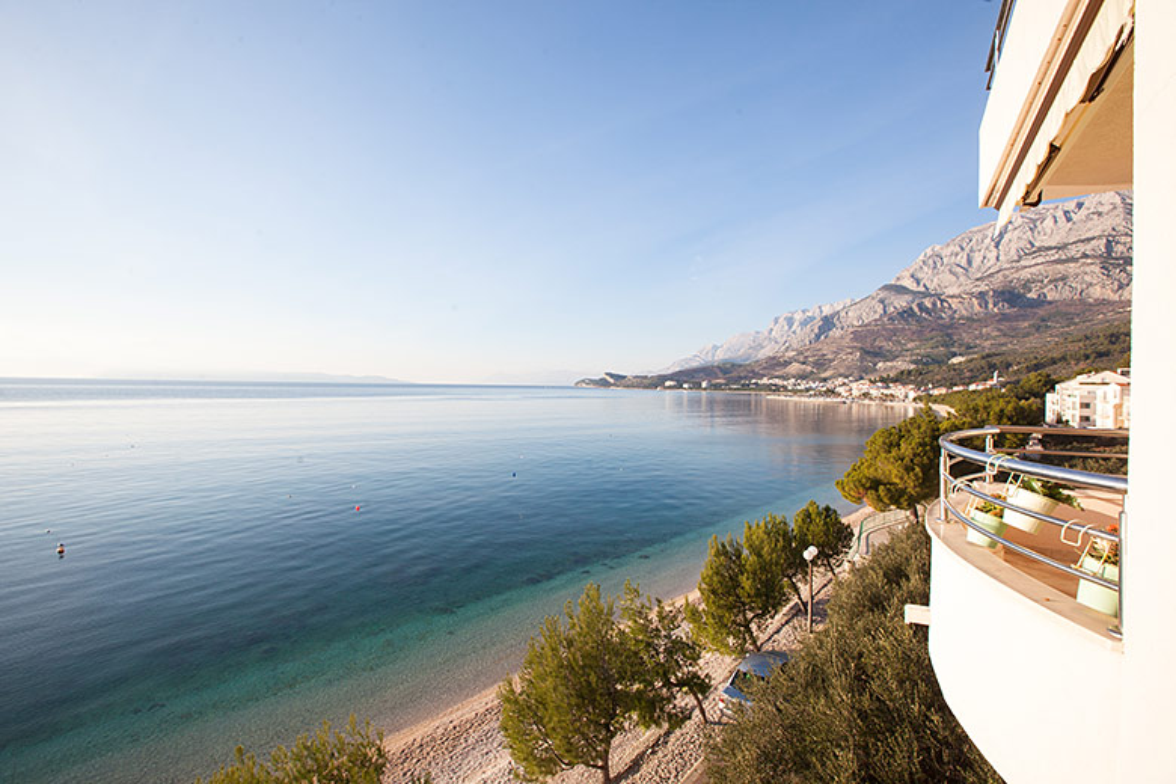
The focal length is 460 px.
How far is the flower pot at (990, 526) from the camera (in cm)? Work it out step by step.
Edges: (968, 515), (1006, 528)
True span ≈ 24.1 cm
Apparent span = √((1006 − 968)² + (528 − 515)²) = 40 px
Depth = focal length × true span / apparent span = 460 × 24.1 / 40 = 277.1 cm
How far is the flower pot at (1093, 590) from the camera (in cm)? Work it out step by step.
Edges: (1086, 554), (1114, 617)
True span ≈ 27.8 cm
Apparent span = √((1114 − 1086)² + (617 − 554)²) = 69 px
Depth = focal length × true span / apparent span = 460 × 27.8 / 69 = 185.3 cm
